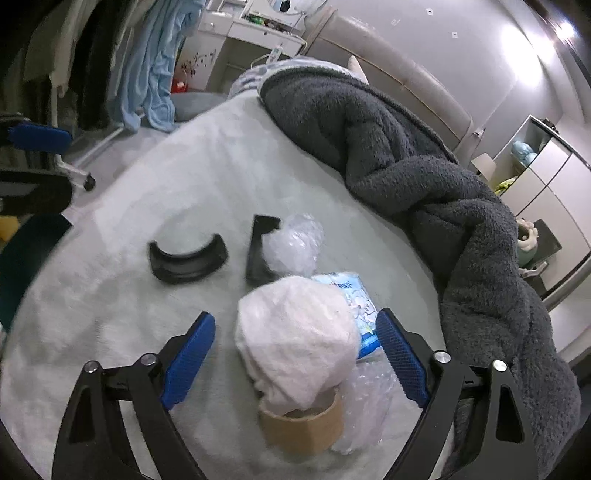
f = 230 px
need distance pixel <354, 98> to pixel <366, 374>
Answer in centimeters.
32.8 cm
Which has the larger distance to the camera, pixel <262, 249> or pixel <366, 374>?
pixel <262, 249>
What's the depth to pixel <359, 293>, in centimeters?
16.9 cm
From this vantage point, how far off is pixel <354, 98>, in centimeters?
26.5 cm
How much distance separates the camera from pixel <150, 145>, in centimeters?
80.3 cm
